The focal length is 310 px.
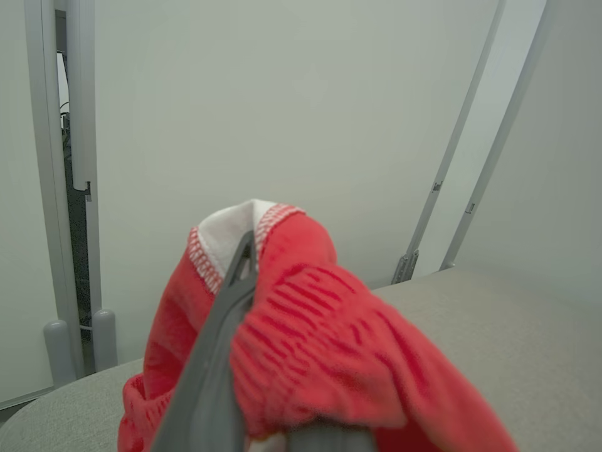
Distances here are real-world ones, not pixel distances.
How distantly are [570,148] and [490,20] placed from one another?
16.22 inches

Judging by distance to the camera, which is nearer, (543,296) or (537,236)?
(543,296)

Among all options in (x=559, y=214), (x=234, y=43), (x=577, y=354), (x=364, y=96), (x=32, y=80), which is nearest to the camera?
(x=32, y=80)

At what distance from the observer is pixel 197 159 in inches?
20.21

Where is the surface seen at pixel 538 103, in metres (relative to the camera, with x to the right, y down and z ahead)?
(0.606, -0.314, 0.817)

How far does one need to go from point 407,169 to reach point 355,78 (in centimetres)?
36.2

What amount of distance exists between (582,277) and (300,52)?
0.85 m

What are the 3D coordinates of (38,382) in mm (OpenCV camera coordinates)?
(-476, 286, 490)

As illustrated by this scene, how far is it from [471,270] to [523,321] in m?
0.20

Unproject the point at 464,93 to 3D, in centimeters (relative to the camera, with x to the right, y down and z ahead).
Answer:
(48.3, -39.5, 94.3)

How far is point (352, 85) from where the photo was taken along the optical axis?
0.66 meters

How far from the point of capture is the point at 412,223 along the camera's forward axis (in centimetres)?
108.8

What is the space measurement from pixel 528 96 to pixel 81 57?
100.5 centimetres

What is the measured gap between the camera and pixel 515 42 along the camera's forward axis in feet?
2.73

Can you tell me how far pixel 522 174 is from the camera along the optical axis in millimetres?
867

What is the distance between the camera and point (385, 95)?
73.4 centimetres

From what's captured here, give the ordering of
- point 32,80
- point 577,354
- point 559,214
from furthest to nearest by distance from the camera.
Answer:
point 559,214 → point 577,354 → point 32,80

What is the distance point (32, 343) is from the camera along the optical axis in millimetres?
458

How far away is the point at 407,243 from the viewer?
1.13m

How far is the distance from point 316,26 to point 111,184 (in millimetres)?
450

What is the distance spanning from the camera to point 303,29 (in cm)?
53.4

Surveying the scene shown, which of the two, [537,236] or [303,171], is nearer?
[303,171]

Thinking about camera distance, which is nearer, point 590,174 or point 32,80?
point 32,80
